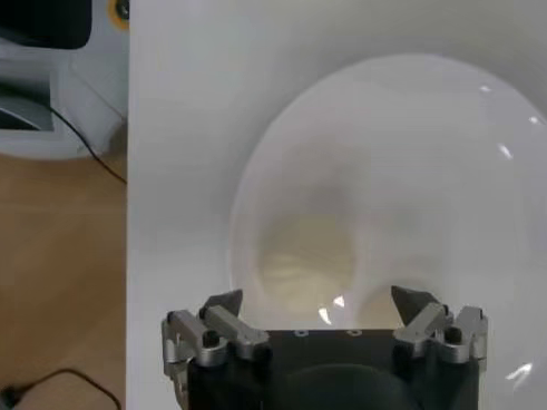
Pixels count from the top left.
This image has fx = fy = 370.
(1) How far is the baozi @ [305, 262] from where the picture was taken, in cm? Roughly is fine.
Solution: 31 cm
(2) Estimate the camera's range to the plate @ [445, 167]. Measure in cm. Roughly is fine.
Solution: 31 cm
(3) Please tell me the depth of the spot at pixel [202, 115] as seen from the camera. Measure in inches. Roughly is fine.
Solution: 12 in
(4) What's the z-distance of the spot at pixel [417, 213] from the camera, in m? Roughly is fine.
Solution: 0.32 m
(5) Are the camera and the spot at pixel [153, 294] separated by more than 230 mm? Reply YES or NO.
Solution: YES
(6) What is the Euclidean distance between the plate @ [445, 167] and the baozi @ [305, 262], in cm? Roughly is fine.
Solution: 15 cm
